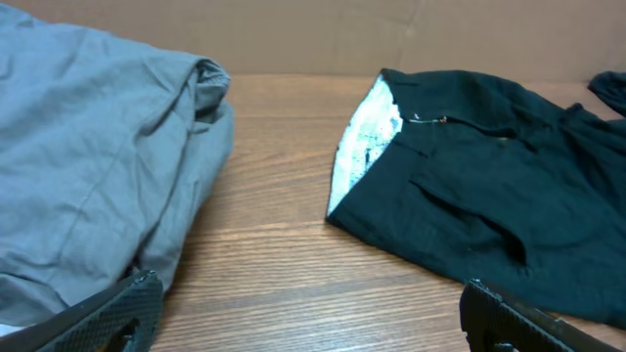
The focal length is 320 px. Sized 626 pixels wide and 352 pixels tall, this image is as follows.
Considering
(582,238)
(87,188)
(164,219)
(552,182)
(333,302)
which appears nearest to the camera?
(87,188)

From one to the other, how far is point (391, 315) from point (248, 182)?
20.2 cm

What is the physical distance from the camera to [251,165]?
38.2 centimetres

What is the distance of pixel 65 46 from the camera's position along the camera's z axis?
25.4cm

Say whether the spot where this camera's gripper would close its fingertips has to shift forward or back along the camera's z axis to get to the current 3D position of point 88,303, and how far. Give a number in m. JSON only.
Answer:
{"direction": "back", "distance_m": 0.026}

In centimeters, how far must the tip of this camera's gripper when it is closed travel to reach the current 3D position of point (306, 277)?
18.7

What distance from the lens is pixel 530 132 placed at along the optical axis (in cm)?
45.6

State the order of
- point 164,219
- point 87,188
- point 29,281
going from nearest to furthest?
point 29,281 < point 87,188 < point 164,219

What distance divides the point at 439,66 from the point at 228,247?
0.608 meters

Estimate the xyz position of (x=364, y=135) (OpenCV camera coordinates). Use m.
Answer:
(0.070, -0.059, 0.449)

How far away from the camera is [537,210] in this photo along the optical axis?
0.339 m

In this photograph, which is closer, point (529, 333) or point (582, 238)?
point (529, 333)

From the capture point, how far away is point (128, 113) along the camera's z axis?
0.212 meters

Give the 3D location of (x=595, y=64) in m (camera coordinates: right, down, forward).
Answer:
(0.693, -0.279, 0.777)

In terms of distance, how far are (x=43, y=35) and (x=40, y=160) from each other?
153 millimetres

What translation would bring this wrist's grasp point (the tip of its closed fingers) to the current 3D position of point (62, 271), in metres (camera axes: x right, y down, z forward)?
(-0.123, 0.013, 0.060)

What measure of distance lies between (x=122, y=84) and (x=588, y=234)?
0.452m

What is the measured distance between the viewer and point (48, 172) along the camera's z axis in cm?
17.5

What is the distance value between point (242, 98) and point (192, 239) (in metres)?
0.288

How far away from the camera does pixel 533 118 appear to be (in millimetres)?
465

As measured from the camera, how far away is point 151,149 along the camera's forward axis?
0.209 metres

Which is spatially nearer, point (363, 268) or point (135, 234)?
point (135, 234)

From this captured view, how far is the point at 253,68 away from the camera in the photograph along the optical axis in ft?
1.952

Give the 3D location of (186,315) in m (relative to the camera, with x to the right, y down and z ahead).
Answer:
(-0.096, 0.104, 0.237)

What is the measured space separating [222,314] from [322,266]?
0.303 feet

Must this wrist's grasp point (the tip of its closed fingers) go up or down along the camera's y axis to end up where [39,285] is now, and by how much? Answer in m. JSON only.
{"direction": "down", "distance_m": 0.019}

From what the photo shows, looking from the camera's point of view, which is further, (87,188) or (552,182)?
(552,182)
